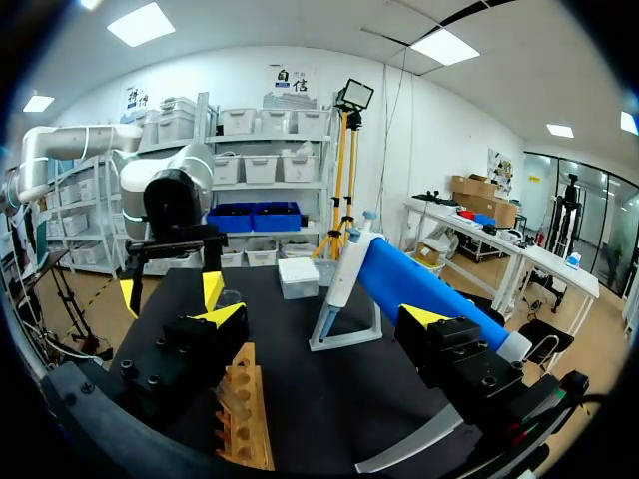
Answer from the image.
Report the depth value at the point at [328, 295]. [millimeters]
About 301 mm

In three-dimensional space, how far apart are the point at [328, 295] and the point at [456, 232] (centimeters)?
About 320.4 cm

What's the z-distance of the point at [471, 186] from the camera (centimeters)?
About 251.3 cm

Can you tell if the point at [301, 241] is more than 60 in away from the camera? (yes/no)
Yes

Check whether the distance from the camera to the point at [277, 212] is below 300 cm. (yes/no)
Yes

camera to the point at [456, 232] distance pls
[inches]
About 109.3 in

